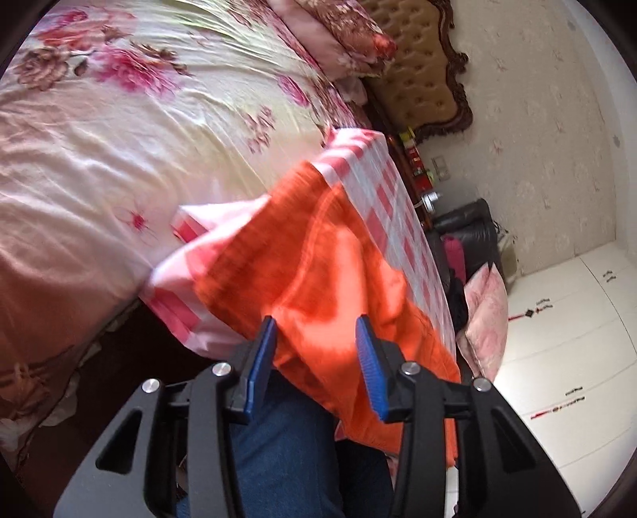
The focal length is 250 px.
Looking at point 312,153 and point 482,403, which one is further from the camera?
point 312,153

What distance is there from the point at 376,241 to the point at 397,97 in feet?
4.712

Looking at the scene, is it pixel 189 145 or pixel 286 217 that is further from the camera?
pixel 189 145

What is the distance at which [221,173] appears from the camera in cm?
29.5

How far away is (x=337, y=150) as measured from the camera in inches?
13.80

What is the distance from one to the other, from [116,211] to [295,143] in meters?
0.401

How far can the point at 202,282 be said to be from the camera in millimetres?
158

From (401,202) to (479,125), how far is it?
1.352 meters

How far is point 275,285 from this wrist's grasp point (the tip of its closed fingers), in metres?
0.048

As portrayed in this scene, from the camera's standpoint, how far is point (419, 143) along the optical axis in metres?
1.399

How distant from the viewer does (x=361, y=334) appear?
10.4 centimetres

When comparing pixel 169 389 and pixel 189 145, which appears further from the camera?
pixel 189 145

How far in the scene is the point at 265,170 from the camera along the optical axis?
381 millimetres

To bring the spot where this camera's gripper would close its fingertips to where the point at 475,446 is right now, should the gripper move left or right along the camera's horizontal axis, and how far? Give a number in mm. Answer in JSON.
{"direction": "right", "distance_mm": 44}

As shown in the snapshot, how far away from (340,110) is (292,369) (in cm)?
100.5

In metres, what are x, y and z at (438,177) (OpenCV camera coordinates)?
(0.844, -0.598, 1.499)

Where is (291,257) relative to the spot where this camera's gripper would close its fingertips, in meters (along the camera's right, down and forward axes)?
(-0.018, -0.039, 0.040)

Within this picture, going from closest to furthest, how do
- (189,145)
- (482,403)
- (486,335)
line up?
(482,403)
(189,145)
(486,335)

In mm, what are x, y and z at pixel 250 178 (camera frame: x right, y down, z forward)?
(-101, -127, 345)

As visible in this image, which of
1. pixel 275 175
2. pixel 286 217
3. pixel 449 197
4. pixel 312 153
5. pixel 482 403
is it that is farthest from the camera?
pixel 449 197

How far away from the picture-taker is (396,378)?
7.3 centimetres

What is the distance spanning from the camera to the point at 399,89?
3.933 feet

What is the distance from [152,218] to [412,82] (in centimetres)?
162.0

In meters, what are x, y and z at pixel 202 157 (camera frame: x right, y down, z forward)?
(-0.146, -0.135, 0.269)

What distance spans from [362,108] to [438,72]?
0.578m

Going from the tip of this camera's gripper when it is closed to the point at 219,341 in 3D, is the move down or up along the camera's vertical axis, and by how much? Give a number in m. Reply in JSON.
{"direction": "down", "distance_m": 0.040}

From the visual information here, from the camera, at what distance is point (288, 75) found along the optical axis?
0.546m
